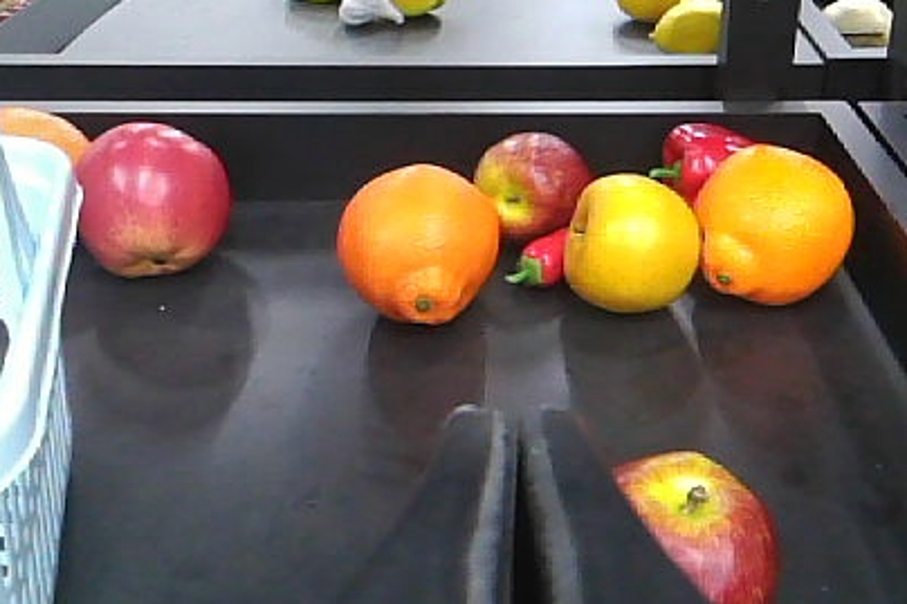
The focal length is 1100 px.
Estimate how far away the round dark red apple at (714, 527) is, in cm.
39.1
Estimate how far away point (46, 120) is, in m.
0.731
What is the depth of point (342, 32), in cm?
117.9
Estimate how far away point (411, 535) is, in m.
0.088
